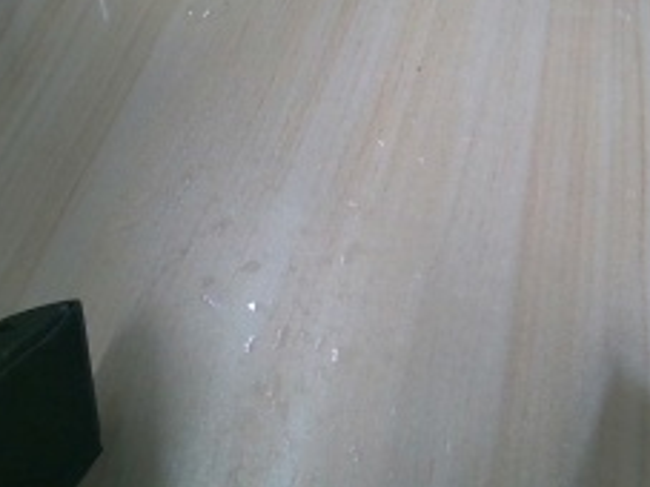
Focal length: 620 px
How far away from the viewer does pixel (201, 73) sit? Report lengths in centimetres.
It's 13.4 cm away.
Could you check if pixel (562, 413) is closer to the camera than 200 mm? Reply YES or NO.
YES
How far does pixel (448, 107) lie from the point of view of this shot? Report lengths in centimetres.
I'd say 12.9 cm.
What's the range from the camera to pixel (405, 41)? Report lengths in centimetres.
13.9 cm, roughly.
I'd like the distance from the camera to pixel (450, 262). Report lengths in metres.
Somewhere near 0.111 m.
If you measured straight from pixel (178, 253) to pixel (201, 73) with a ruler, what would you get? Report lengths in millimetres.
The distance is about 44 mm.
